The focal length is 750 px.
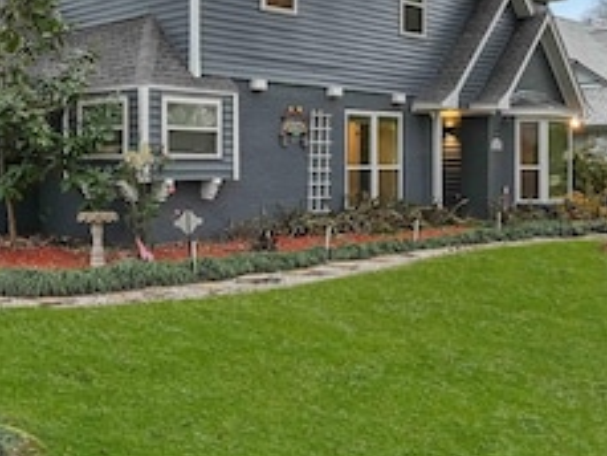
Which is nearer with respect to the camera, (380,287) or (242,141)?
(380,287)

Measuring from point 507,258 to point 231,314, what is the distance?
17.6 feet

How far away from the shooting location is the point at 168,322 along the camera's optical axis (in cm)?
716

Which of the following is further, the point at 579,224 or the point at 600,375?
the point at 579,224

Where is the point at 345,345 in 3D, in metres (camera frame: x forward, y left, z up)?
(6.84, -0.32, -1.01)

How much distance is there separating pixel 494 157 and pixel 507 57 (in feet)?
8.10

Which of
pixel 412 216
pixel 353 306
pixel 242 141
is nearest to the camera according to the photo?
pixel 353 306

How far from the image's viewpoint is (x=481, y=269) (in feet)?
34.7

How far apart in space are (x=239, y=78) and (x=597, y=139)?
1841cm

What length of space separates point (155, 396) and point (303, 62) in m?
9.55

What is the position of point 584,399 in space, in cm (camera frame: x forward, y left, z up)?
(607, -201, -123)

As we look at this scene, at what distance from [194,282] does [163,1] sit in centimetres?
540

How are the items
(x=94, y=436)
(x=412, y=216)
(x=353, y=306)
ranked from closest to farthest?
(x=94, y=436) → (x=353, y=306) → (x=412, y=216)

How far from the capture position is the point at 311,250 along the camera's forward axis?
11355 millimetres

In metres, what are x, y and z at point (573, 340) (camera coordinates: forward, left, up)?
(7.61, -2.44, -1.02)

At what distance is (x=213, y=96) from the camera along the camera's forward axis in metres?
11.9

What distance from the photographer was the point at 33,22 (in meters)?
10.6

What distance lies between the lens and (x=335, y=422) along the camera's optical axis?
5132mm

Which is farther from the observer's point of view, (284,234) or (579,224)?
(579,224)

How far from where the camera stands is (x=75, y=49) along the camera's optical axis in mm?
12609

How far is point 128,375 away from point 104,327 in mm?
1282

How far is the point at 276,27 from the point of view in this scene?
1320 centimetres

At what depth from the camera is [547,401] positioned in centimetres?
593
